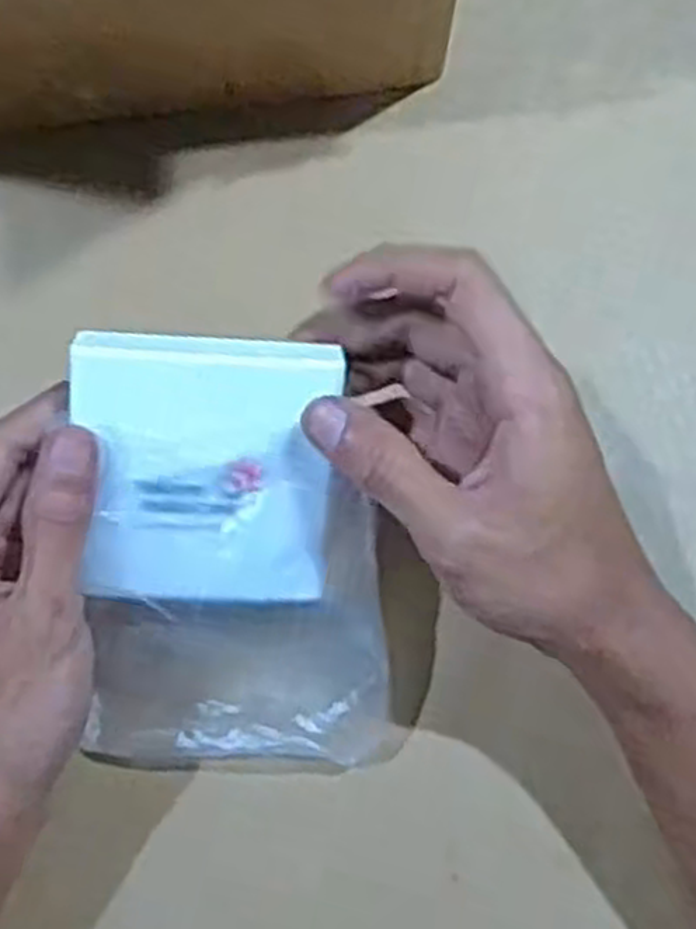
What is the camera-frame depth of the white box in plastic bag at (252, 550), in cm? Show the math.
Opposite edges: (230, 339), (230, 761)
True size parallel to the image plane ≈ 14.1 cm
Size in pixels = 761 - 339 = 422 px
Focal length ≈ 1100 px
Distance = focal length * true size / size in pixels = 1100 * 14.1 / 422 = 36.8 cm
